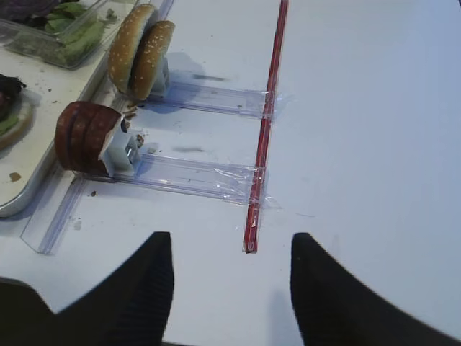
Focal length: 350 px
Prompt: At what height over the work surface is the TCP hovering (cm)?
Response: 17.0 centimeters

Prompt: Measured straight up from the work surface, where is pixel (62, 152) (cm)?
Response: 4.7 centimeters

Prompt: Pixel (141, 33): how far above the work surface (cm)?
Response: 9.2 centimeters

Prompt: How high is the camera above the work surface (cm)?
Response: 28.6 centimeters

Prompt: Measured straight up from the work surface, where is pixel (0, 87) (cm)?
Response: 4.5 centimeters

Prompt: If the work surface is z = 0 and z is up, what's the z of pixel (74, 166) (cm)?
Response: 3.3 centimeters

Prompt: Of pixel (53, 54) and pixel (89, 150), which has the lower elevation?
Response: pixel (53, 54)

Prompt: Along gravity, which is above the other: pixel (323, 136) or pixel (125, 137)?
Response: pixel (125, 137)

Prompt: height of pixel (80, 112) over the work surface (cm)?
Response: 6.3 centimeters

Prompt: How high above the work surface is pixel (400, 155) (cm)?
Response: 0.0 centimeters

